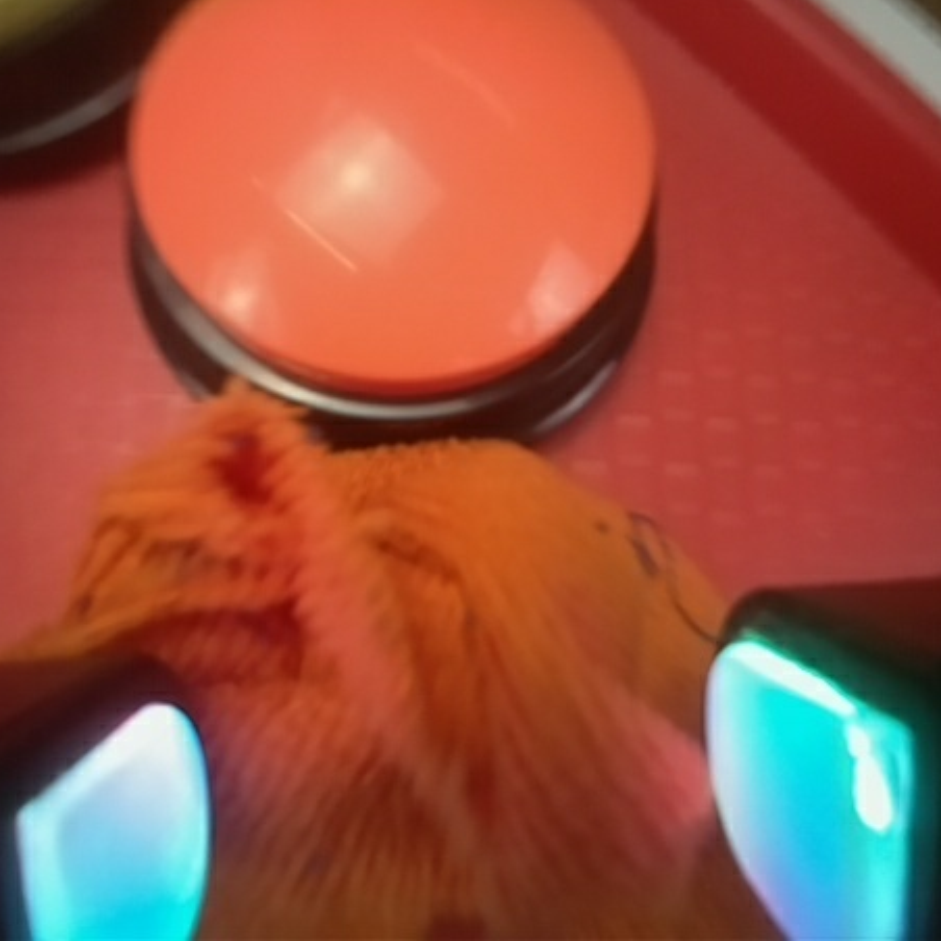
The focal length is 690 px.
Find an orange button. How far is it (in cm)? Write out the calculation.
Location: (390, 138)
Endpoints: (132, 169), (652, 169)
Size in the image = 652 - 132 = 520 px
True size ≈ 7.0 cm
Depth = focal length · true size / size in the image = 690 · 7.0 / 520 = 9.3 cm
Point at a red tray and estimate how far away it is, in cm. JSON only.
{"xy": [881, 379], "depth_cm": 12.7}
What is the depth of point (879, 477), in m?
0.123
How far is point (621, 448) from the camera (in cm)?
12.0
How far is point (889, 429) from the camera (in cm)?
12.5
